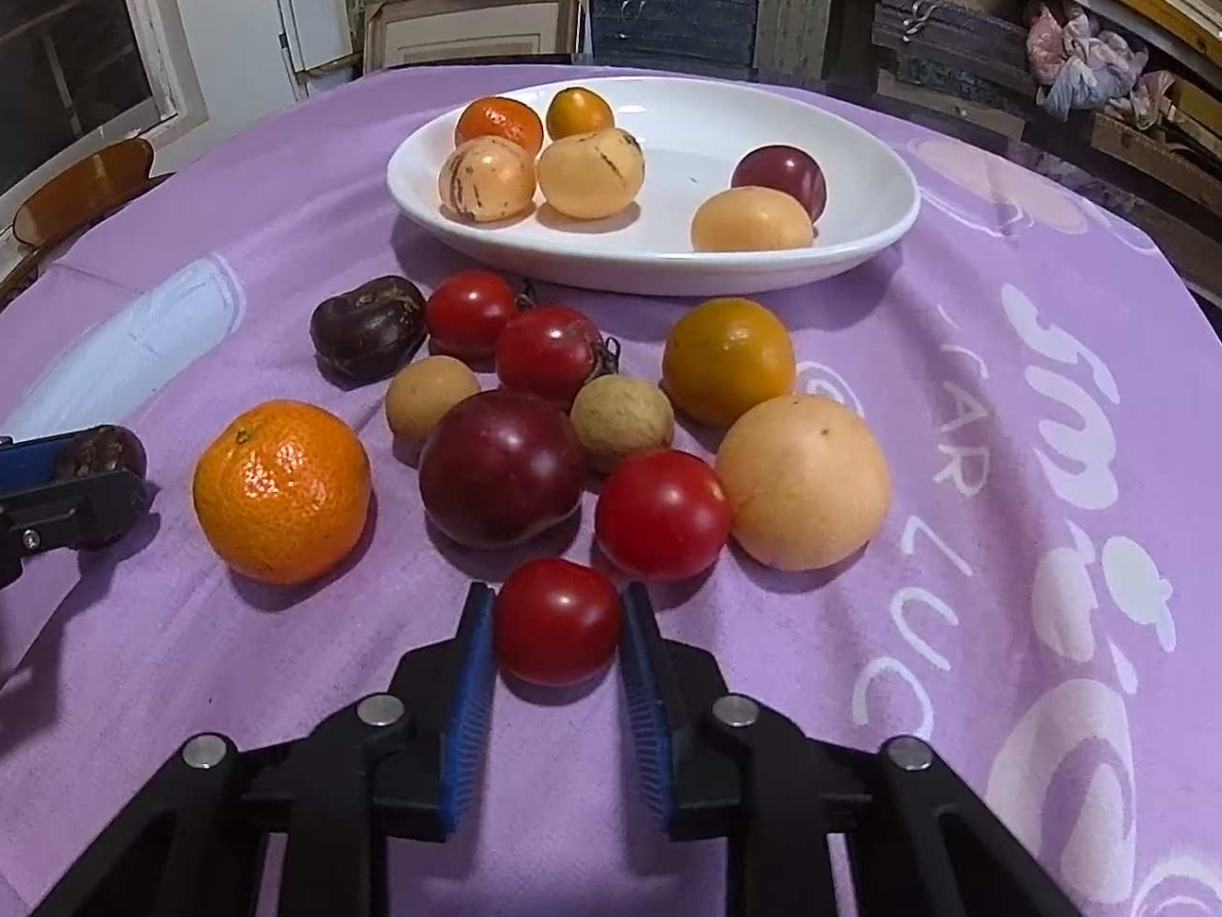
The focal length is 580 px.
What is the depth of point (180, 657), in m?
0.130
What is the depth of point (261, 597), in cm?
14.2
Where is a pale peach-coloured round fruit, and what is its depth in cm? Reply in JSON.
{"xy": [804, 482], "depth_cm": 12.2}
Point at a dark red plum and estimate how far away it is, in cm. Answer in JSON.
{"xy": [502, 466], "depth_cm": 12.6}
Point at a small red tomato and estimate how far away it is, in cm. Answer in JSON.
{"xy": [558, 620], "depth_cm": 11.1}
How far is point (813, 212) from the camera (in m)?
0.209
